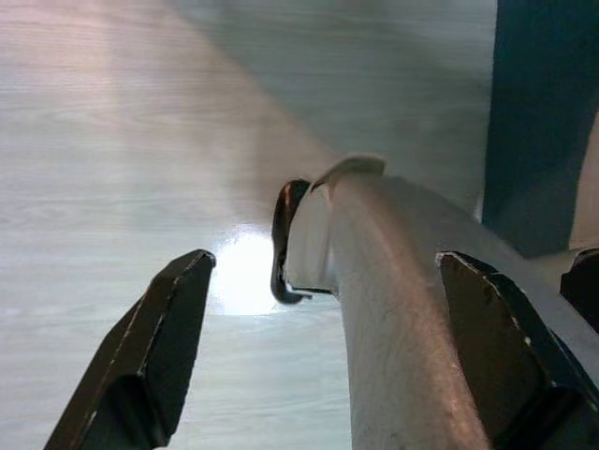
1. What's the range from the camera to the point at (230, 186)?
590 mm or so.
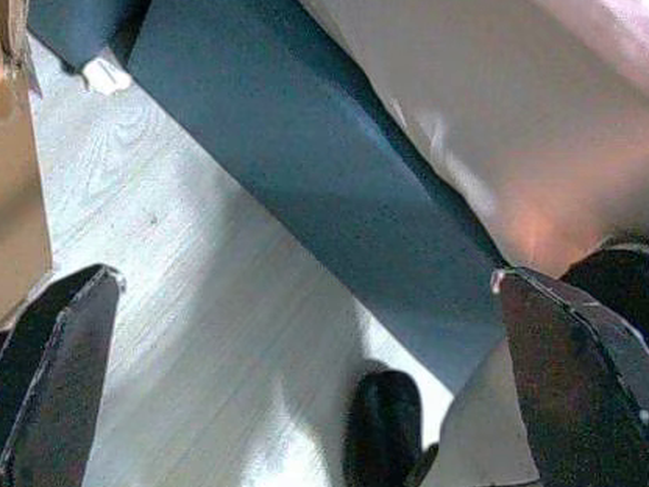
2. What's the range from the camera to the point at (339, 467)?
604 mm or so.
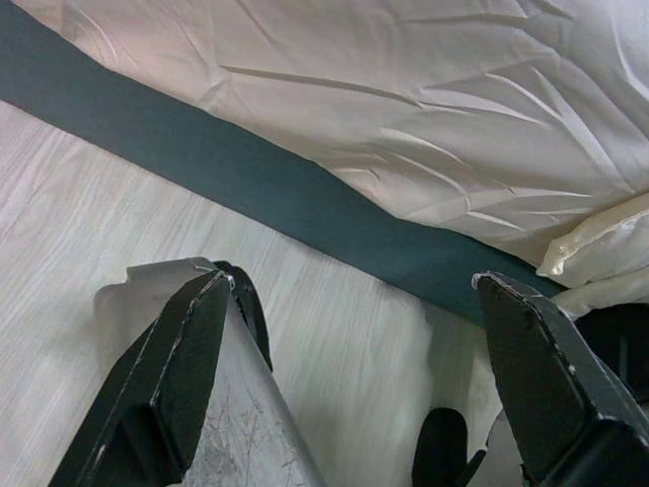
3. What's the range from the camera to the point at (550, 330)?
79 mm or so.
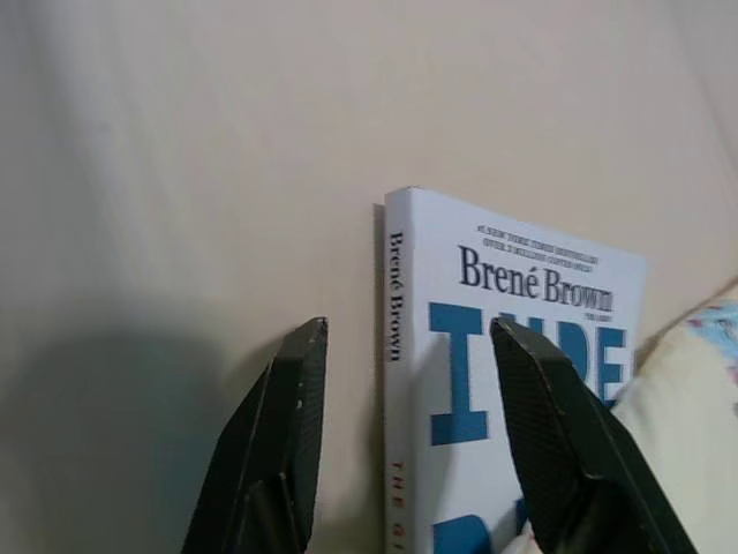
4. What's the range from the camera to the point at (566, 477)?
70 mm or so.
